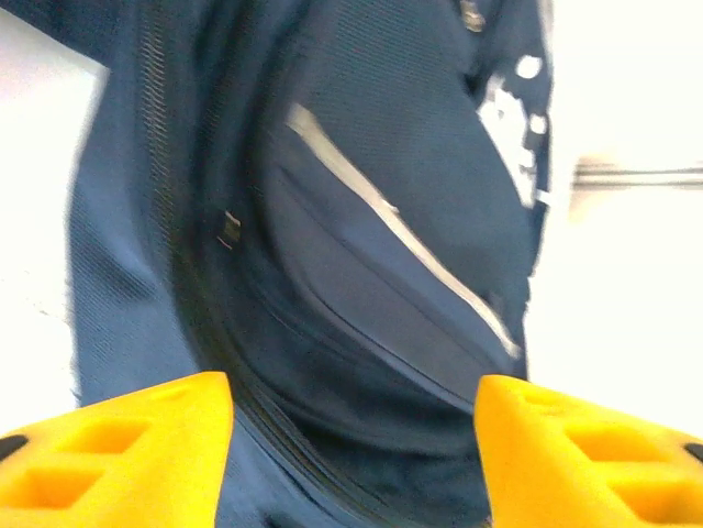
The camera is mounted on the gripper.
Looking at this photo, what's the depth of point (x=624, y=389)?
About 62.6 centimeters from the camera.

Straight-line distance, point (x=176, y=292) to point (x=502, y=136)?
Just about 25.4 centimeters.

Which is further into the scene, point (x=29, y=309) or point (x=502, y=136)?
Point (x=502, y=136) is deeper.

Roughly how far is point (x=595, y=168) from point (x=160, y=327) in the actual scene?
It's about 79.9 centimeters.

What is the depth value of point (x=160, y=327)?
It's 14.3 centimeters away.

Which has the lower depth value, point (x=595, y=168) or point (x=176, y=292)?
Looks like point (x=176, y=292).

